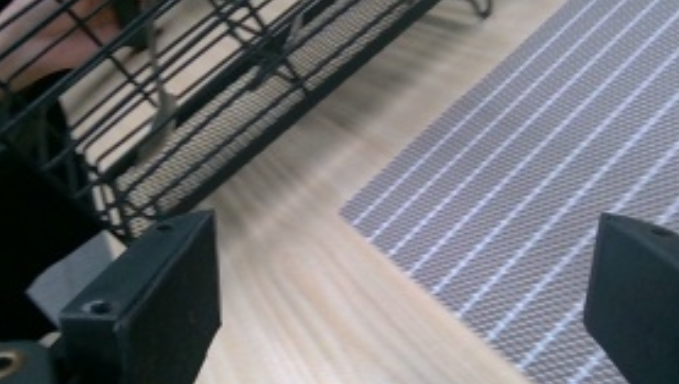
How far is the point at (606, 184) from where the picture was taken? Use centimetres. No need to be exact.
16 cm from the camera.
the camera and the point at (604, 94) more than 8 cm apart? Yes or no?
Yes.
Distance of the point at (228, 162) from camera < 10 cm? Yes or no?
No.
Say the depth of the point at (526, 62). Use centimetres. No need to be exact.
The camera is 22 cm from the point at (526, 62).
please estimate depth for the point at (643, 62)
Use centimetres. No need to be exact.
I'd estimate 19 cm.
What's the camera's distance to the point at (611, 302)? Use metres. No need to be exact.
Depth: 0.09 m.
